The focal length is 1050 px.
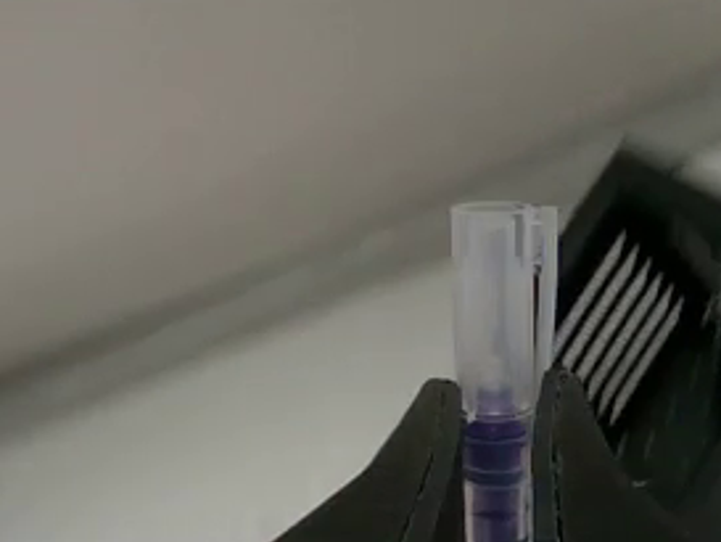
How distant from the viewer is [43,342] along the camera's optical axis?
2.243ft

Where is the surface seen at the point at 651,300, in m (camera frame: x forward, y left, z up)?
(0.367, -0.105, -0.011)

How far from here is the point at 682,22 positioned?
1.531ft

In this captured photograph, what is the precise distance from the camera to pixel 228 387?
0.592 m

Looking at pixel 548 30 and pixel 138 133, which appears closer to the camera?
pixel 548 30

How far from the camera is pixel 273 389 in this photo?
573 mm

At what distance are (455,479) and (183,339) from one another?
0.540 metres

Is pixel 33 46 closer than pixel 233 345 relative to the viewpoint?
Yes

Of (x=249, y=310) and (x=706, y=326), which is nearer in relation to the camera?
(x=706, y=326)

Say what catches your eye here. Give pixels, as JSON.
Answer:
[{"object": "dark pen", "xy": [495, 508]}]

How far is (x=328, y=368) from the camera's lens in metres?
0.555

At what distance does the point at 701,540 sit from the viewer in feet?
0.914

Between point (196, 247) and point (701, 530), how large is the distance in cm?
38.0

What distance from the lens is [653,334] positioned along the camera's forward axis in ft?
1.247

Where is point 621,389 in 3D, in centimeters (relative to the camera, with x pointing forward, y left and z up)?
(38.3, -9.8, -4.5)

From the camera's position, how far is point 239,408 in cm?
58.2

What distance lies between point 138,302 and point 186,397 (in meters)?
0.075

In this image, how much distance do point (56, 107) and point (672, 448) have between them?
0.990ft
